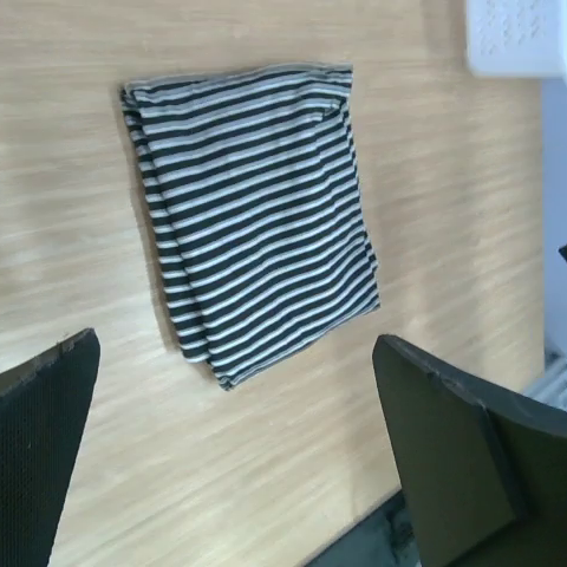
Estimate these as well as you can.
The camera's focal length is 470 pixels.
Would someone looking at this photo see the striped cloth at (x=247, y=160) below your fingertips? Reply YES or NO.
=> NO
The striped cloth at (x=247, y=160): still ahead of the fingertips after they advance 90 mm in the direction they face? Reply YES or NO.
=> YES
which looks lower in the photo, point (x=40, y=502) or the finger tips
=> point (x=40, y=502)
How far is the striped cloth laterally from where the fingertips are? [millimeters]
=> 3 mm right
